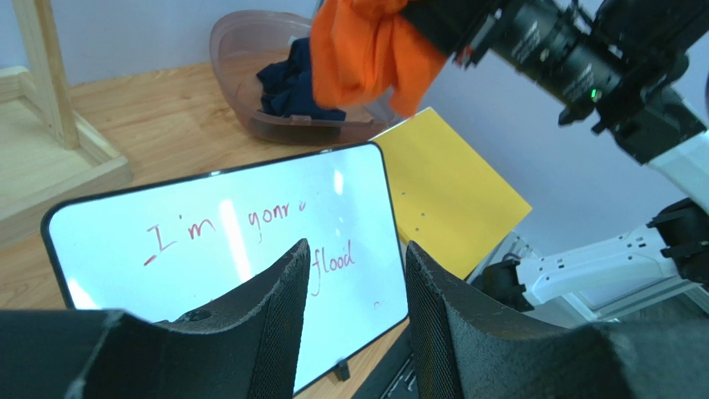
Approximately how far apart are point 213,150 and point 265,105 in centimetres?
13.3

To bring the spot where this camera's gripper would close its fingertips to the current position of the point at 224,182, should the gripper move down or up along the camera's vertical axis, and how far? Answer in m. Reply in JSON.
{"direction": "up", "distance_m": 0.042}

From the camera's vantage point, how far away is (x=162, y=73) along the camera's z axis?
2.402 ft

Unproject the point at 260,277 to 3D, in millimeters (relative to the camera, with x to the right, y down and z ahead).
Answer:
(-29, 22, 104)

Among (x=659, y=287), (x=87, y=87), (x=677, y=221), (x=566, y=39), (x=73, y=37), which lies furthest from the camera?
(x=659, y=287)

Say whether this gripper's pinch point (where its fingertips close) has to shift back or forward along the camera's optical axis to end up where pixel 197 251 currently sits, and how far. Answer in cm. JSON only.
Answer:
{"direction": "forward", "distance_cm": 23.6}

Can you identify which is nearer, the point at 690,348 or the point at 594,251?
the point at 690,348

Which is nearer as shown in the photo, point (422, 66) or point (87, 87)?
point (422, 66)

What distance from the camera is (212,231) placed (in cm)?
39.6

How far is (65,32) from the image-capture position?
22.11 inches

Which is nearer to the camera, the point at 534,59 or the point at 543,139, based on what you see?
the point at 534,59

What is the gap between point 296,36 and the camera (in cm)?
92.7

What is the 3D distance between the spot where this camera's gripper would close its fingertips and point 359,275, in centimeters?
39.3

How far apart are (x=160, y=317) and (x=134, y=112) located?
452 mm

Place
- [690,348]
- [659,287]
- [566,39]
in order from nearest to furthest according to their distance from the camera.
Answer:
[690,348], [566,39], [659,287]

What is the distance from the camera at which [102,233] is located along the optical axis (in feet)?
1.082

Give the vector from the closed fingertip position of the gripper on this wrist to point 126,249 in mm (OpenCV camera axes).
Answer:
(-223, 25, 193)

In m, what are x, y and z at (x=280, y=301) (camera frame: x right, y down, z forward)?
(-0.020, 0.025, 0.093)

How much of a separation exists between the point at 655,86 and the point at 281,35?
2.691ft

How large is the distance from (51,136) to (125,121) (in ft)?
0.357

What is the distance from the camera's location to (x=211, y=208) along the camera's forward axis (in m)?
0.395

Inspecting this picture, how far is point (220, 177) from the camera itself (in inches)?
15.83

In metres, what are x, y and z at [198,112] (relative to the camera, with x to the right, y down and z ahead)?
(-0.321, -0.180, 0.713)

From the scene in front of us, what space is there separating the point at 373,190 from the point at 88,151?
0.442 meters

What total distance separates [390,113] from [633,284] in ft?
2.155

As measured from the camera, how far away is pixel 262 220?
43.4cm

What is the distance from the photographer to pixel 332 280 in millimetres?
502
